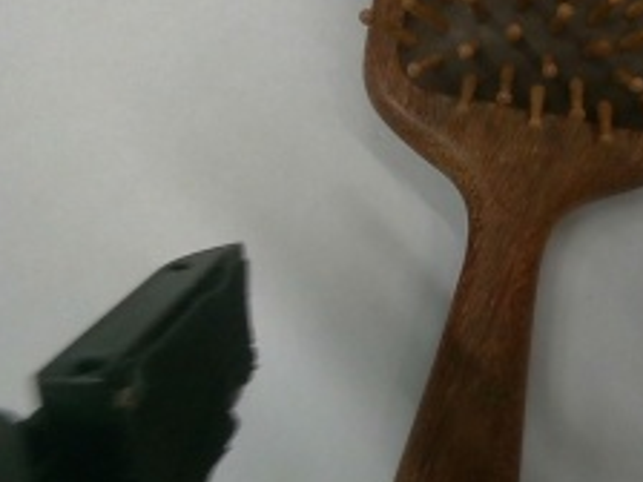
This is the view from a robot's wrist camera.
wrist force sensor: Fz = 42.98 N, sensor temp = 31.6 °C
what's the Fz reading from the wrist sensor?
Fz is reading 42.98 N.
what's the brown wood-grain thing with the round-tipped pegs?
a wooden hairbrush
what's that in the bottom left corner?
a black gripper finger
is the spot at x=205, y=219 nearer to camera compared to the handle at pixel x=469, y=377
no
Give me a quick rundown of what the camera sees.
A brown wooden paddle hairbrush lies on a plain pale surface, with its top and right side cut off by the frame. A dark, blurry gripper finger pokes in at the lower left. Nothing else is on the visible part of the surface.
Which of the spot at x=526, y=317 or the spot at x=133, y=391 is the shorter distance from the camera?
spot at x=133, y=391
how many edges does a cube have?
A cube has 12 edges.
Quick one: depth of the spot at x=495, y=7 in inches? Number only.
5.0
